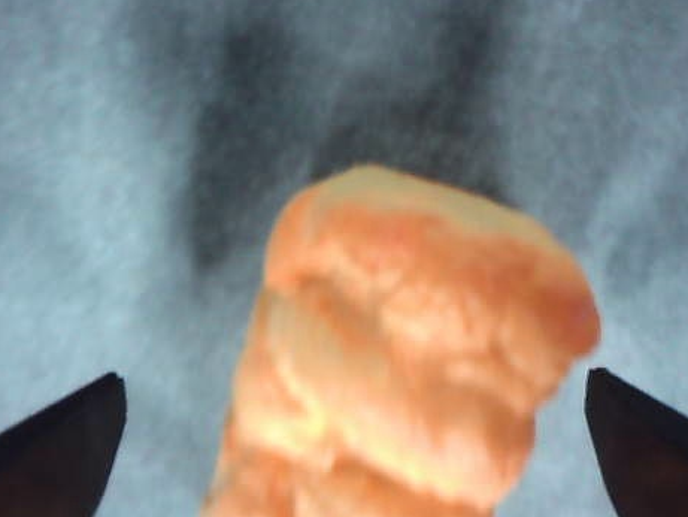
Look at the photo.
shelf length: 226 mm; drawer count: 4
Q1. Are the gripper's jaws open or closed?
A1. The jaws are open, with a wide gap between them.

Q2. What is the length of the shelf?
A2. 226 mm

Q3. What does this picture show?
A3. A lumpy, golden-orange item that looks like bread sits in front of a blurry blue-grey background, with a dark gripper jaw on either side.

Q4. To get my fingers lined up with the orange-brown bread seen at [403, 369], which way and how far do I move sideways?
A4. Right: 7 mm.

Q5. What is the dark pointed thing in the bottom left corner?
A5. A gripper jaw

